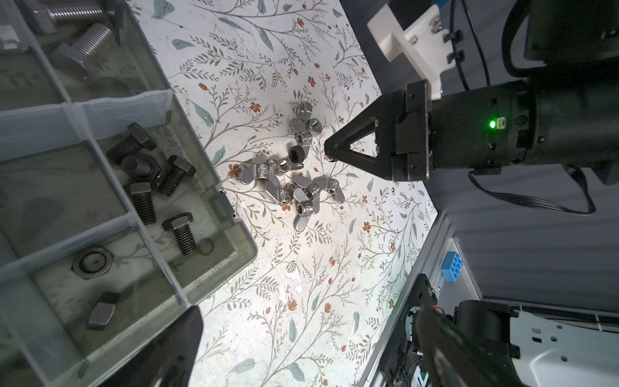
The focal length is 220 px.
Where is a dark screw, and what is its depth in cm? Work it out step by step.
Pixel: (177, 224)
Endpoints: (175, 216), (190, 253)
Apparent span = √((190 − 175)² + (253 − 216)²) = 40 px
Real span ≈ 3.4 cm
Distance from the camera = focal length × real span / apparent span = 220 × 3.4 / 40 = 18.7 cm
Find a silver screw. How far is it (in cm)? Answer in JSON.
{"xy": [74, 59], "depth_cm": 16.9}
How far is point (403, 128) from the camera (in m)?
0.165
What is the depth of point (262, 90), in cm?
30.2
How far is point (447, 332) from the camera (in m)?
0.076
